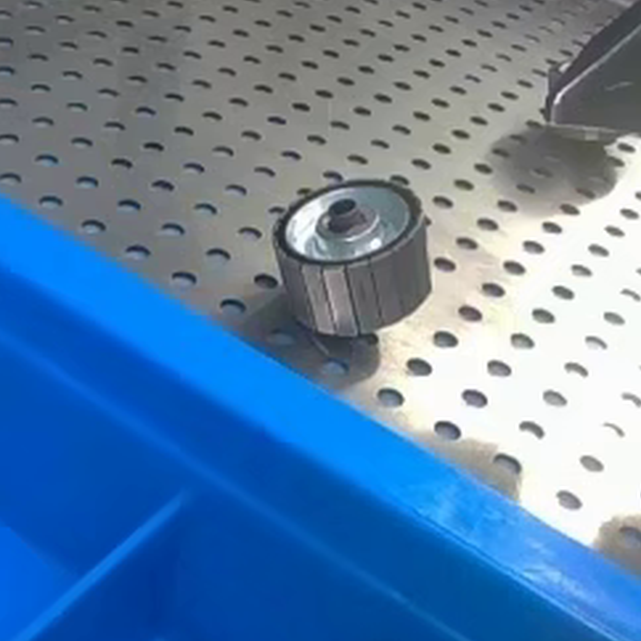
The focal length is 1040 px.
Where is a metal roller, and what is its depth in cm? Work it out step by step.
Pixel: (353, 242)
Opposite edges: (281, 275), (425, 242)
Apparent size = √((425 − 281)² + (275 − 242)²) = 148 px
Real size ≈ 3.4 cm
Depth = focal length × real size ÷ apparent size = 1040 × 3.4 ÷ 148 = 23.9 cm
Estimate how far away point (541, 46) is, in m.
0.412
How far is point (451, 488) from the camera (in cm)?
13.2
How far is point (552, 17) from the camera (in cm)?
43.7
